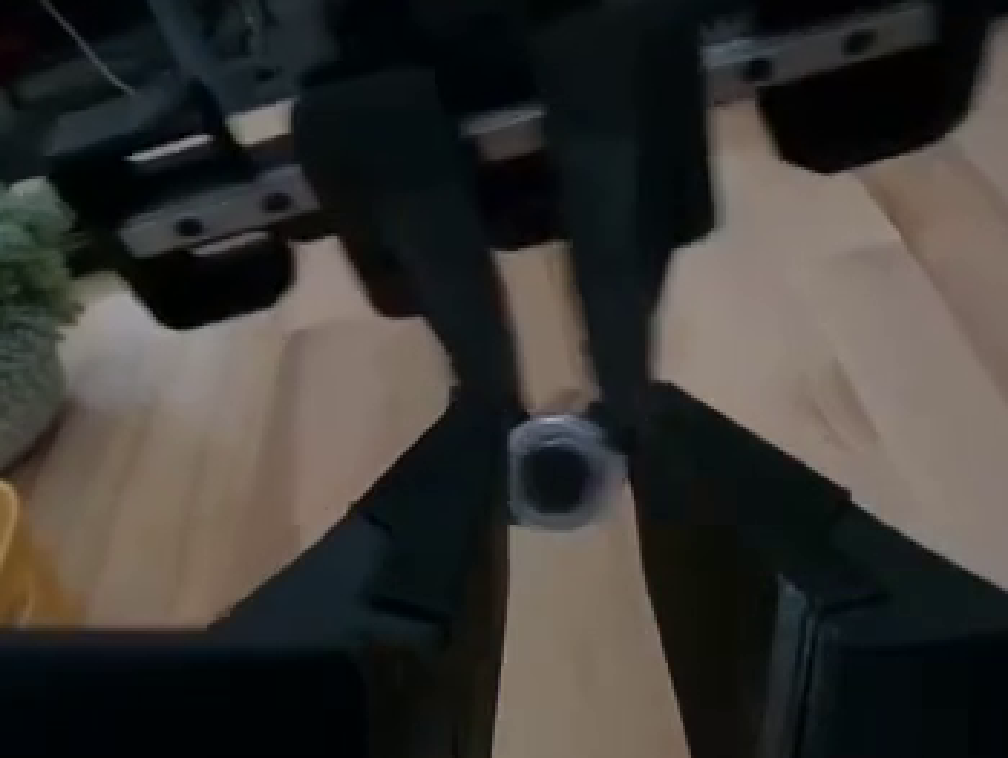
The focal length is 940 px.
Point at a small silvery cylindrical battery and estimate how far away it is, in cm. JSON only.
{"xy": [565, 459], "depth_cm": 10.7}
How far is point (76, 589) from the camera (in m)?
0.358
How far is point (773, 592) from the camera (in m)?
0.064
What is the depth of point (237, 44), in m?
3.120
